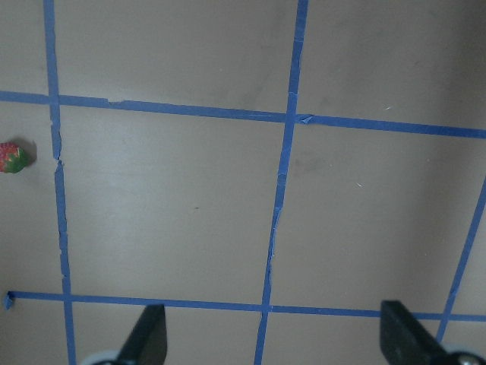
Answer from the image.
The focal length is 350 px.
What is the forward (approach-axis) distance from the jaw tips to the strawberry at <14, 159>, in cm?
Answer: 19.5 cm
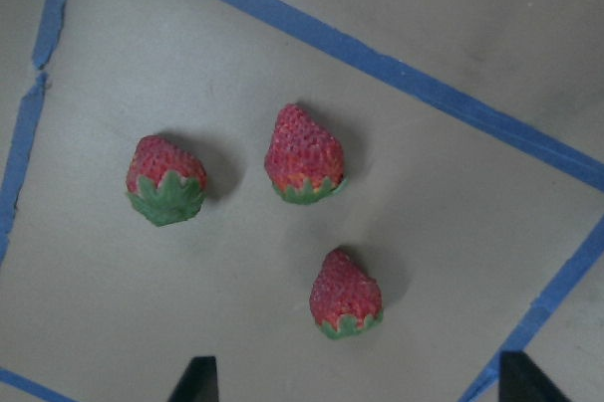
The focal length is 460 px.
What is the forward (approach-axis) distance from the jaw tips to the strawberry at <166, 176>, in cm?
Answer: 2.2 cm
